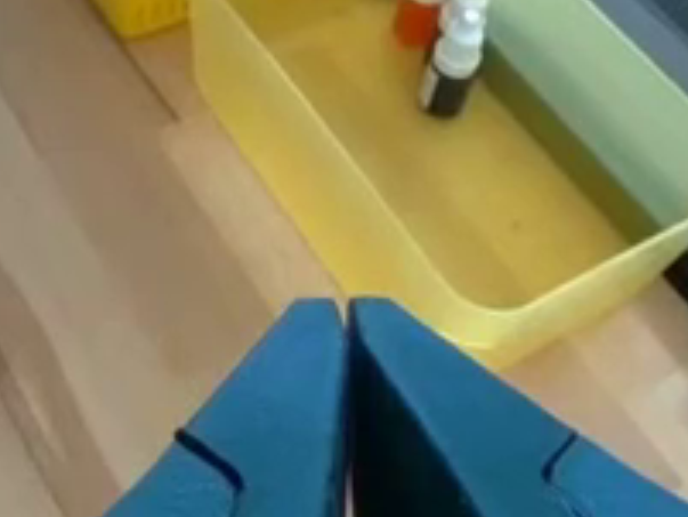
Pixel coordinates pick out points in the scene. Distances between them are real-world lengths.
[request] How far is the point at [193, 354] located from the point at [597, 196]?
[reply] 6.7 inches
[request] With the point at [193, 354] as zero, what's the depth of the point at [597, 196]?
[reply] 2.5 inches
[request] What's the difference between how far the point at [118, 484] is and how far the point at [258, 374] is from the camera?
[reply] 10.0 inches
[request] From the camera, how far is the point at [597, 453]?
[reply] 3.0 inches
[request] Give the 3D distance separating the point at [258, 374] and the point at [597, 453].
[reply] 1.0 inches
[request] Work out how far the point at [80, 244] is from the camera's viewpoint.
[reply] 15.1 inches
[request] Report the depth value at the point at [183, 402].
[reply] 14.1 inches
[request] distance the point at [183, 402] and the point at [118, 484]
[reply] 1.3 inches
